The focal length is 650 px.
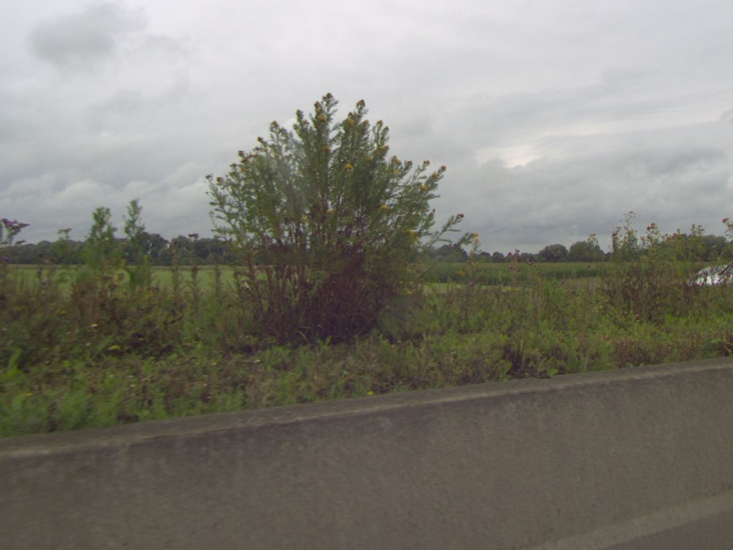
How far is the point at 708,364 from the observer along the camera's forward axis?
11.1 ft

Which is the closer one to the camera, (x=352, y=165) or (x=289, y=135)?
(x=352, y=165)

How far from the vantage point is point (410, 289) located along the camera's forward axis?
460 cm

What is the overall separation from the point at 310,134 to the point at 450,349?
5.44 ft

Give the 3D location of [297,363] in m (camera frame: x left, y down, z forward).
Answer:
(0.35, 0.43, 3.33)

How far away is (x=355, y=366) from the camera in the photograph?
10.4ft

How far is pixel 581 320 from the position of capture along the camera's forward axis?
536 cm

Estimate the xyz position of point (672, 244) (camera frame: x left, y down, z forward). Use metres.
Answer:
(-3.10, -0.30, 6.54)

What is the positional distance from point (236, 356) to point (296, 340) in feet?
1.94

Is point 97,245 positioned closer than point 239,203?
Yes

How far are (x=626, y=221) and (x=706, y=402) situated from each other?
3506mm

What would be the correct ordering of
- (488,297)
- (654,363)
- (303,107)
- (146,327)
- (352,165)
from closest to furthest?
(654,363) → (146,327) → (352,165) → (303,107) → (488,297)

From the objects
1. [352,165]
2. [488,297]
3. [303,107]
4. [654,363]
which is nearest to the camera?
[654,363]

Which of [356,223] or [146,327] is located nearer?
[146,327]

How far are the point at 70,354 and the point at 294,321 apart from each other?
1351 mm

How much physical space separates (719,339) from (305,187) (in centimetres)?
301

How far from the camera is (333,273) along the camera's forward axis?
166 inches

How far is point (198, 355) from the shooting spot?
11.9ft

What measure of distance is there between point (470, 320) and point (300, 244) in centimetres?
133

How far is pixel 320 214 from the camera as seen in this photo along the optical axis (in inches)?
172

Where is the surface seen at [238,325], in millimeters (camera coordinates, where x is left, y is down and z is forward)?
(882, 331, 4510)

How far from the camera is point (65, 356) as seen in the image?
3.39 metres

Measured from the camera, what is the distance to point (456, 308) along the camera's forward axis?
4.98 metres
